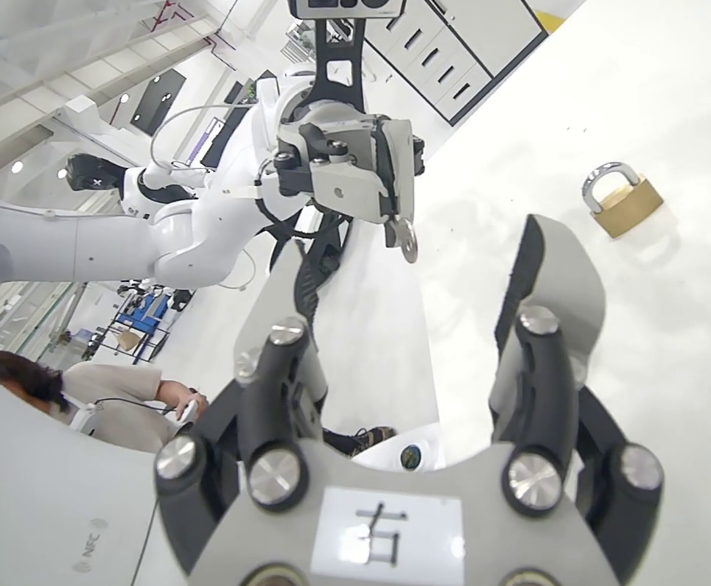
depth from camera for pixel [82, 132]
approx. 434.6 cm
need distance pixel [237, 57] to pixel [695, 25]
approx. 629.1 cm
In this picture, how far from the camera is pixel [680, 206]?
approx. 21.0 cm
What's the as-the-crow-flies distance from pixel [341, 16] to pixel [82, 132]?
approx. 570.8 cm
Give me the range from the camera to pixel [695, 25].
approx. 23.6 cm
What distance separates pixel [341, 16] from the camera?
approx. 17.6 cm
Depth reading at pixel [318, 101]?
approx. 24.0 cm
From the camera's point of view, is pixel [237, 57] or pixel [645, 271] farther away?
pixel [237, 57]
